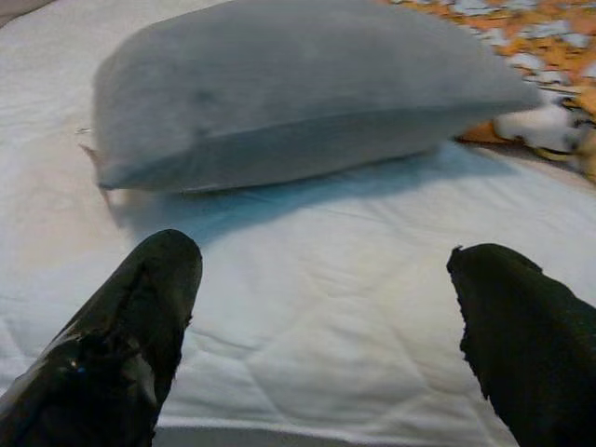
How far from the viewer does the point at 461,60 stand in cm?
34.4

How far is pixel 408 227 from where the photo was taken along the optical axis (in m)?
0.363

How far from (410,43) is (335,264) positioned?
20.5 cm

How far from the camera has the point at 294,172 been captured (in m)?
0.340

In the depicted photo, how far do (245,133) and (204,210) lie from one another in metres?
0.115

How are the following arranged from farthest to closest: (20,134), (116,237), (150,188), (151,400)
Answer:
(20,134), (116,237), (150,188), (151,400)

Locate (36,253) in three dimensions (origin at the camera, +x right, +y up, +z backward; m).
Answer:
(-0.226, -0.029, -0.325)

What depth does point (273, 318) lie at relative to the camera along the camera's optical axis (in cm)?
29.9

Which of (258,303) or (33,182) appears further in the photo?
(33,182)

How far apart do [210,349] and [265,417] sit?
0.066 meters

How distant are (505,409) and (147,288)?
7.5 cm

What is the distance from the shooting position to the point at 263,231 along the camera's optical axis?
0.350 metres

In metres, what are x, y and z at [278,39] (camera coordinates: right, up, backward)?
(-0.015, 0.143, -0.299)

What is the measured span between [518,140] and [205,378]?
16.91 inches

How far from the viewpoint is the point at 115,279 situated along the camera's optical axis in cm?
7.1

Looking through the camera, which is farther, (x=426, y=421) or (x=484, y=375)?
(x=426, y=421)

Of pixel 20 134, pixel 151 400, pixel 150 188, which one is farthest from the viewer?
pixel 20 134

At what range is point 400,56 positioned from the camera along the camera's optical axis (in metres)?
0.320

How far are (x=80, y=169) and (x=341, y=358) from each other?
1.088ft

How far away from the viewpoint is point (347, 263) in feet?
1.088

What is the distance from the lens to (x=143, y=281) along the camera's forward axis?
72mm

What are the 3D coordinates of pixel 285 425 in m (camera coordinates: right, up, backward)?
(-0.010, -0.158, -0.290)

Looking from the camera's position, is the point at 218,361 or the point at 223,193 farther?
the point at 223,193
